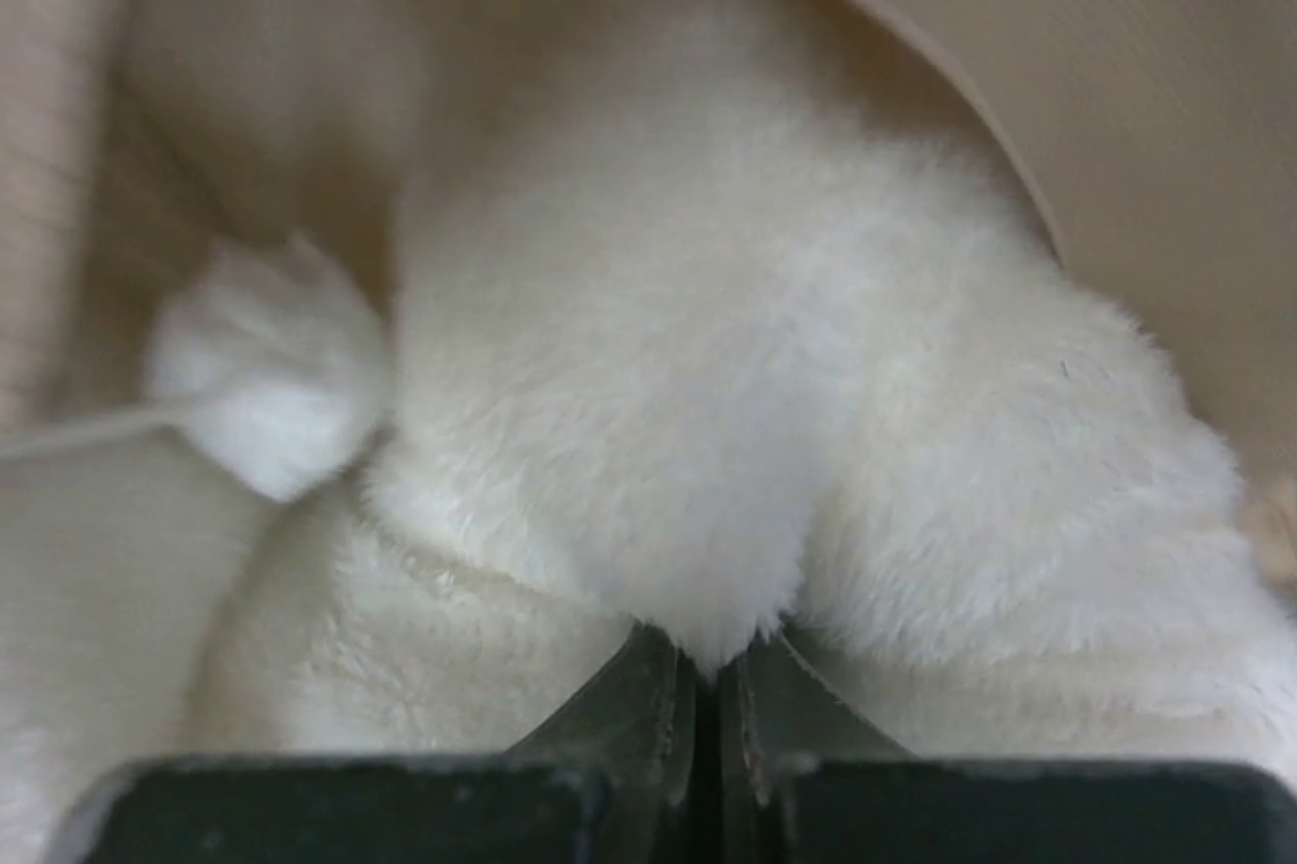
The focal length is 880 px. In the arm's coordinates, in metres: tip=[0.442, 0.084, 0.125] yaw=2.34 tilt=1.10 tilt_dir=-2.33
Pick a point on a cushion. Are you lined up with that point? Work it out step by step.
Cushion: at (677, 448)
Spot straight below the gripper: (710, 593)
Gap right in the picture: about -0.001 m
Gap up in the picture: about 0.015 m
Picture right, in the arm's axes = (cos(yaw), sin(yaw)) = (cos(2.34), sin(2.34)) = (-0.696, 0.718)
Picture up, in the arm's axes = (-sin(yaw), cos(yaw)) = (-0.718, -0.696)
Move = gap right * picture right + gap up * picture up = -0.001 * (-0.696, 0.718) + 0.015 * (-0.718, -0.696) = (-0.010, -0.011) m
Goal = tip + move = (0.442, 0.084) + (-0.010, -0.011) = (0.432, 0.073) m
Length of the move = sqrt((-0.010)^2 + (-0.011)^2) = 0.015 m
Lined up (within 0.02 m)? 0.015 < 0.02, so yes
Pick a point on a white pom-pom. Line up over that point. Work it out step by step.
White pom-pom: at (271, 387)
Spot straight below the gripper: (710, 593)
Gap right in the picture: about -0.061 m
Gap up in the picture: about 0.027 m
Picture right, in the arm's axes = (cos(yaw), sin(yaw)) = (cos(2.34), sin(2.34)) = (-0.696, 0.718)
Picture up, in the arm's axes = (-sin(yaw), cos(yaw)) = (-0.718, -0.696)
Move = gap right * picture right + gap up * picture up = -0.061 * (-0.696, 0.718) + 0.027 * (-0.718, -0.696) = (0.023, -0.063) m
Goal = tip + move = (0.442, 0.084) + (0.023, -0.063) = (0.465, 0.021) m
Length of the move = sqrt(0.023^2 + (-0.063)^2) = 0.067 m
Already lined up (within 0.02 m)? 0.067 >= 0.02, so no
